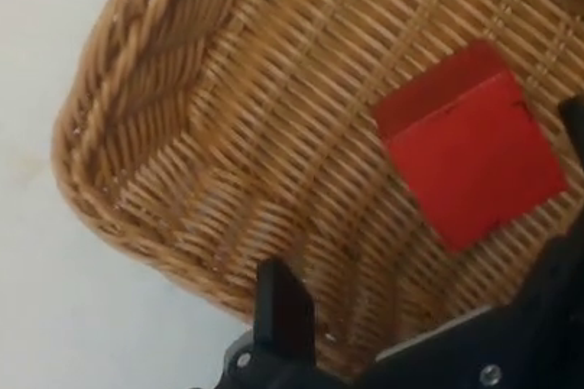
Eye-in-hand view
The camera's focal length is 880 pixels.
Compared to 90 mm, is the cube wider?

no

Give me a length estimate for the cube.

~67 mm

